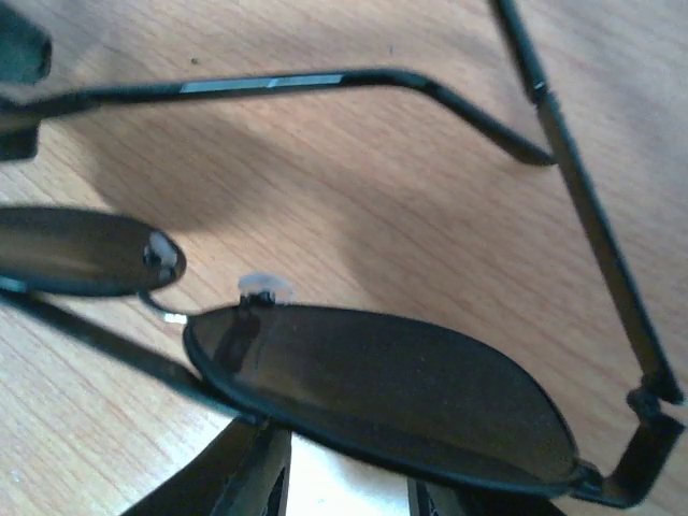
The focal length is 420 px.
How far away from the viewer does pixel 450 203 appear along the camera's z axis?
9.8 centimetres

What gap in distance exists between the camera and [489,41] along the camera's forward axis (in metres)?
0.096

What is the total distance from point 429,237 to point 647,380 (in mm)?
54

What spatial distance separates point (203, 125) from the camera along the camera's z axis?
0.379 ft

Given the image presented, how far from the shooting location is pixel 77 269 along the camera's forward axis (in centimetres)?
8.5

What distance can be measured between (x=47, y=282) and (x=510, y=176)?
0.098 meters

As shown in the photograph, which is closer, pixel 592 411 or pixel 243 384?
pixel 243 384

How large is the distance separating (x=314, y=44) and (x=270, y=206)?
0.043 meters

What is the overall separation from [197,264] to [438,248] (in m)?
0.064

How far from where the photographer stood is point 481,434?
66 millimetres

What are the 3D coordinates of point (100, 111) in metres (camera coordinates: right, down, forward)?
(-0.073, -0.043, 0.125)

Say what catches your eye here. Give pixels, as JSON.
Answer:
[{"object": "sunglasses", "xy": [387, 376]}]

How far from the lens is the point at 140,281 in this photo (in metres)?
0.090

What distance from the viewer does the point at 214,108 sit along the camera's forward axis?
11.5 cm

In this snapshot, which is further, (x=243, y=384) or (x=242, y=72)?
(x=242, y=72)

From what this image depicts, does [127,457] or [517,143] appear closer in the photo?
[517,143]

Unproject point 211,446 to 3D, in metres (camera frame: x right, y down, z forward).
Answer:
(-0.020, 0.029, 0.065)

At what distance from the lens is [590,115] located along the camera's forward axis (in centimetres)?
9.0
